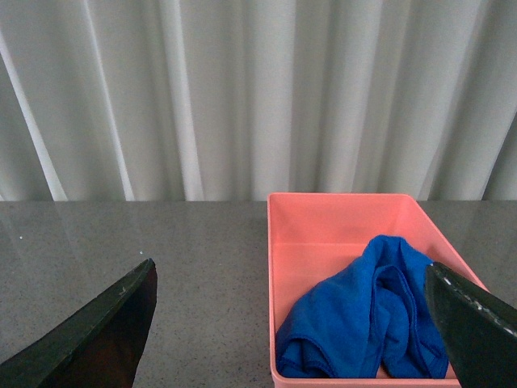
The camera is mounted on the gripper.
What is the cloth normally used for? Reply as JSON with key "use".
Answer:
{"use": "wiping or drying"}
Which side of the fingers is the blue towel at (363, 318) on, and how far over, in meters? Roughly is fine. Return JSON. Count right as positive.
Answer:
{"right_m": 0.11}
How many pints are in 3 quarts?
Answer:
6 pints
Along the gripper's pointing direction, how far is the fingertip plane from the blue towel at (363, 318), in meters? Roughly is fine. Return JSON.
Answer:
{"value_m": 0.17}
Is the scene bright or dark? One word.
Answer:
Bright
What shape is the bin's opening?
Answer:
Roughly rectangular
